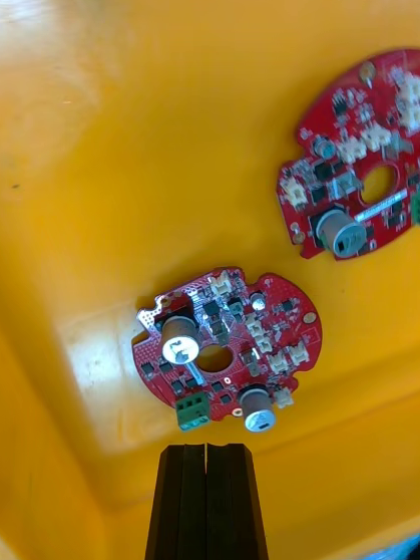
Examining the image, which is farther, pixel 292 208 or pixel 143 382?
pixel 143 382

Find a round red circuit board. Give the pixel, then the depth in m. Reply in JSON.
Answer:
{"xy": [228, 345], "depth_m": 0.192}

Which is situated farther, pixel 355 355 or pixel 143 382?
pixel 355 355

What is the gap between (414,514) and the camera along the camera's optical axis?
208 mm

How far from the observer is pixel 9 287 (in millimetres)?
161

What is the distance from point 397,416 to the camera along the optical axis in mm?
255

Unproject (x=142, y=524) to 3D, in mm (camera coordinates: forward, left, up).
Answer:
(233, 40, -144)

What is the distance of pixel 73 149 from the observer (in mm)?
143

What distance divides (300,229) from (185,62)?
0.082 metres

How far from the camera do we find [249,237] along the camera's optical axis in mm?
179

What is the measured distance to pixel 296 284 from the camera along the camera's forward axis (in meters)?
0.198

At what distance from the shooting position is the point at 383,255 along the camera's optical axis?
0.671ft

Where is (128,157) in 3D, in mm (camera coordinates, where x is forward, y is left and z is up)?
(149, 31, 47)

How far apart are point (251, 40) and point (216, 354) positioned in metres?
0.138

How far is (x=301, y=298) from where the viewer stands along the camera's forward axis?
18.7cm

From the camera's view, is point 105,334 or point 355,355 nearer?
point 105,334

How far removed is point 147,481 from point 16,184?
18.4 cm

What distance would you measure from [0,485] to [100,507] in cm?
10.6
